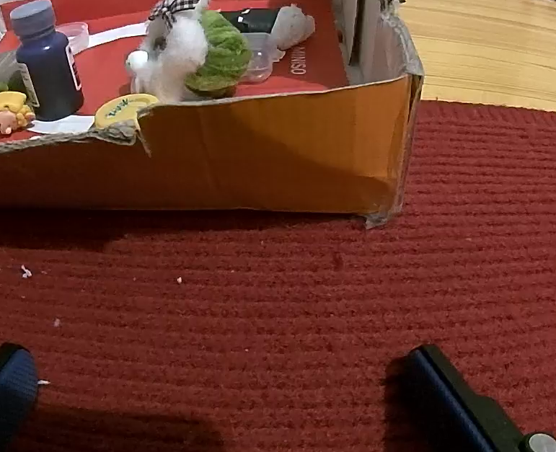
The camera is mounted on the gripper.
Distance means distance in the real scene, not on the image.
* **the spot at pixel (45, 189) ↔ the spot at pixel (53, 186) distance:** 0.6 cm.
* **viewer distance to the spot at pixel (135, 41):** 25.9 cm.
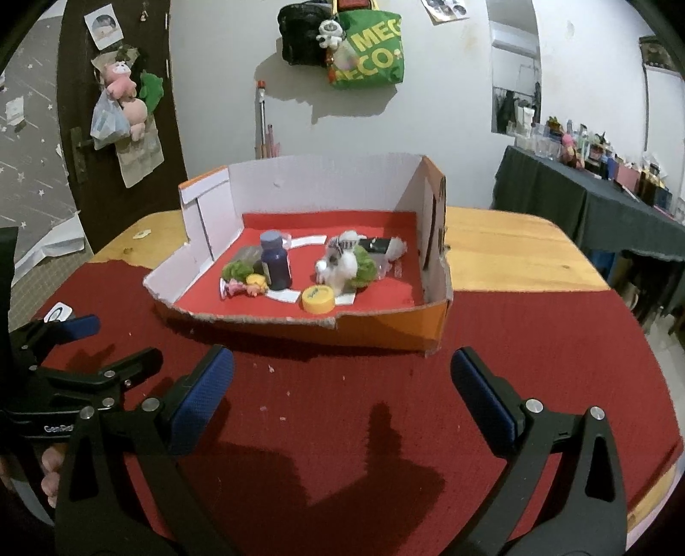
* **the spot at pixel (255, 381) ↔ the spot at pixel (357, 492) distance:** 11.0 cm.
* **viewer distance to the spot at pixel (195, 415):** 7.1 cm.
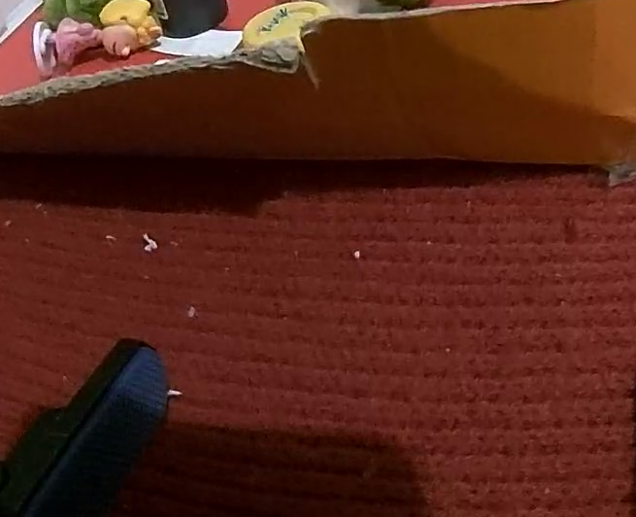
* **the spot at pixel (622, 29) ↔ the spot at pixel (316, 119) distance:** 6.8 cm.
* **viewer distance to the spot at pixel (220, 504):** 11.3 cm.
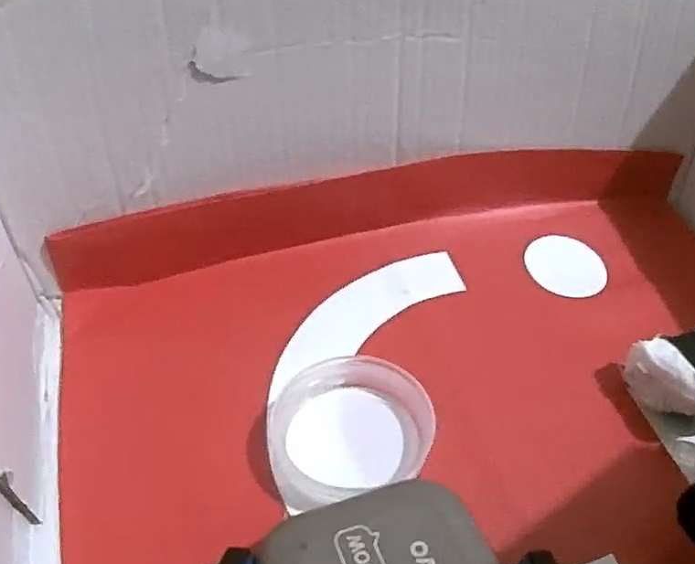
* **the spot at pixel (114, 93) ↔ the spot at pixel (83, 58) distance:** 1.5 cm.
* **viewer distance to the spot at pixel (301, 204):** 19.2 cm.
